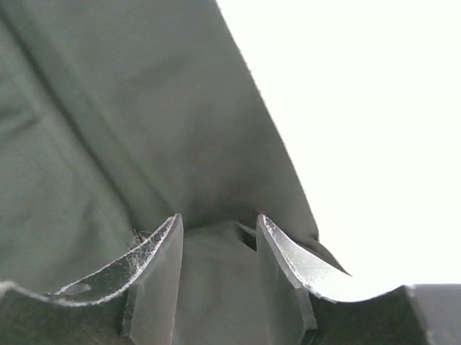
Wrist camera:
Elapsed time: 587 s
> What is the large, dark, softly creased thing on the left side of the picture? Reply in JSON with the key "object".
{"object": "fabric"}
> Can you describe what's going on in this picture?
A dark grey-green piece of fabric with soft folds covers most of the view, lying against a bright white background. Two gripper fingers reach in from the bottom edge, close to the cloth.
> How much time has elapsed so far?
587 seconds
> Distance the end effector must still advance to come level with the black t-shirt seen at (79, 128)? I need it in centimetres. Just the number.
7.1
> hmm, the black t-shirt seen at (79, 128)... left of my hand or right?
left
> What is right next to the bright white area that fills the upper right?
The edge of a dark piece of cloth is next to the white area.
